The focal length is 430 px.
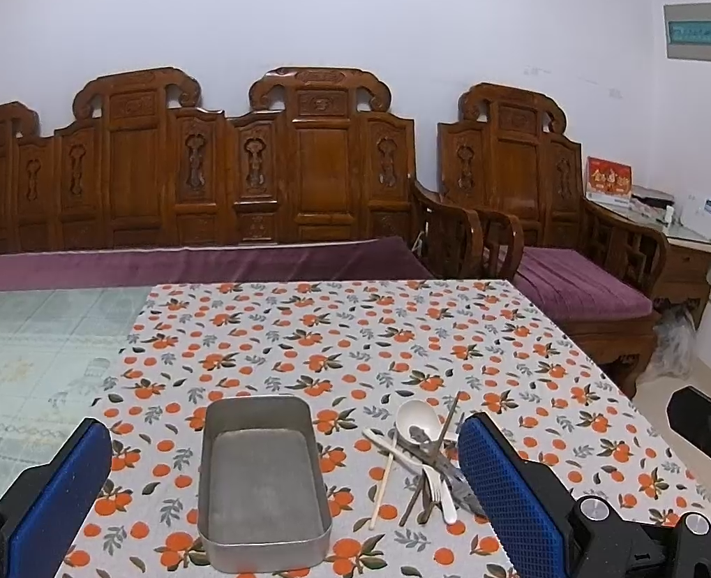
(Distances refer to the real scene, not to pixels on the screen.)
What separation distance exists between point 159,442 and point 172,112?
1326mm

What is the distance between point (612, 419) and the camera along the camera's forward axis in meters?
0.569

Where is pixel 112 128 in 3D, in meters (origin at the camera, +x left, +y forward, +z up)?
(0.897, 1.358, 0.624)

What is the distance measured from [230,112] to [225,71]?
0.540ft

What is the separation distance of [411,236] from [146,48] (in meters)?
1.252

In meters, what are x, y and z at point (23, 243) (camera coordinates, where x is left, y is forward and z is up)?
(1.334, 1.356, 0.200)

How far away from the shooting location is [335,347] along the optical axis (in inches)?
28.22

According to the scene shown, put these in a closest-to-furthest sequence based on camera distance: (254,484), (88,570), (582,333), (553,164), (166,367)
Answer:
(88,570) → (254,484) → (166,367) → (582,333) → (553,164)

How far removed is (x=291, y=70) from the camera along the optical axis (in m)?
1.432

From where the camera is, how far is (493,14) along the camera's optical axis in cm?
146.7

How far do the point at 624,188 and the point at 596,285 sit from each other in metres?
0.772

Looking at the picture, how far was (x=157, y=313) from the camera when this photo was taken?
77.6 cm

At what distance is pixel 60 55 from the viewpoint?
1228 mm

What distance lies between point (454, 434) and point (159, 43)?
1.615m

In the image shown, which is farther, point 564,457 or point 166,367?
point 166,367

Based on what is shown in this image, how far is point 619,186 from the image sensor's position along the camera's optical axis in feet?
5.618

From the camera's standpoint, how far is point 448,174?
1.626 m

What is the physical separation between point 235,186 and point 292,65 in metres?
0.512

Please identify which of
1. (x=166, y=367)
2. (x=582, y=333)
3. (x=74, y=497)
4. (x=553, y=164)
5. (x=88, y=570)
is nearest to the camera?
(x=74, y=497)

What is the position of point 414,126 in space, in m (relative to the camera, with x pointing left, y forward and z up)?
(-0.249, 1.603, 0.634)

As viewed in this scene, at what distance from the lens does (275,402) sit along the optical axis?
50.3cm

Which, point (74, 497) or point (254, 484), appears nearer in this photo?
point (74, 497)

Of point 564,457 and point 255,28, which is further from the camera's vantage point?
point 255,28
